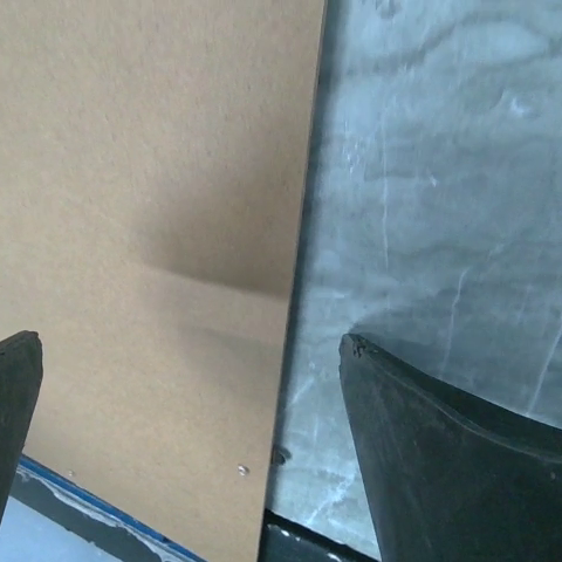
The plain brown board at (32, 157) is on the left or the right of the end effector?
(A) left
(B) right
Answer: (A)
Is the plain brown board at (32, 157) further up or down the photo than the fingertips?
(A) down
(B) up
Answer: (B)
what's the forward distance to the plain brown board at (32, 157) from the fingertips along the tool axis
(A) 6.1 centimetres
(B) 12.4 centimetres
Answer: (A)
